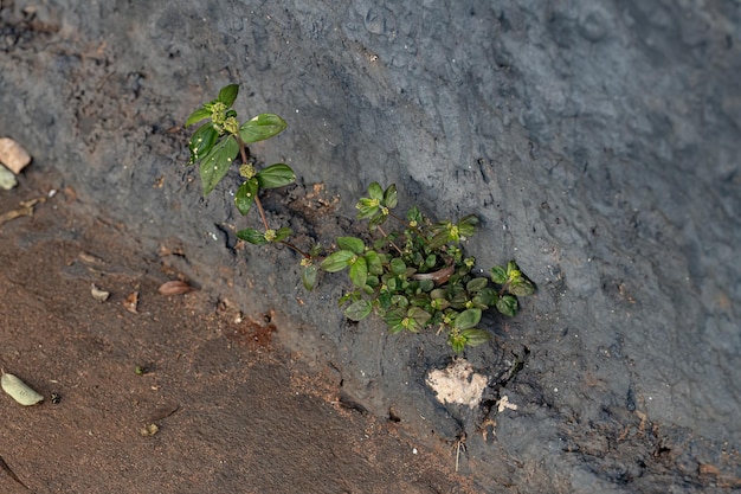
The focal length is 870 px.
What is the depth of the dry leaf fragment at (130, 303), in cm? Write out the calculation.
Endpoints: (134, 291), (132, 312)
Physical size ~ 9.7 cm
Apparent size = sqrt((134 - 132)**2 + (312 - 291)**2) = 21 px
Distance from the camera = focal length * physical size / apparent size = 870 * 9.7 / 21 = 401.9 cm
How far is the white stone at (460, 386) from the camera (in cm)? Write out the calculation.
Endpoints: (425, 381), (488, 381)
Physical size ~ 23.7 cm
Apparent size = 488 - 425 = 63 px
Distance from the camera = focal length * physical size / apparent size = 870 * 23.7 / 63 = 327.3 cm
